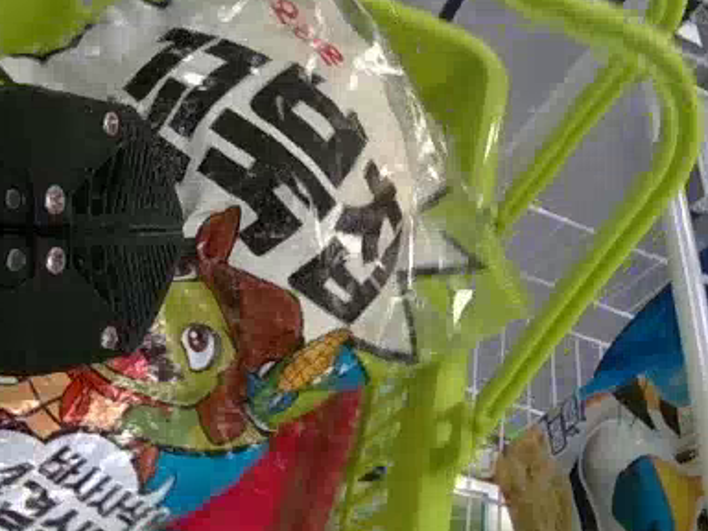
- the point at [598, 460] range from camera: 43.9 centimetres
- closest between the point at [701, 493] and the point at [96, 246]: The point at [96, 246]
- depth of the point at [128, 166]: 16.2 centimetres
- greater camera distance (the point at [638, 421], the point at [72, 159]): The point at [638, 421]
- range to the point at [59, 235]: 14.1 centimetres
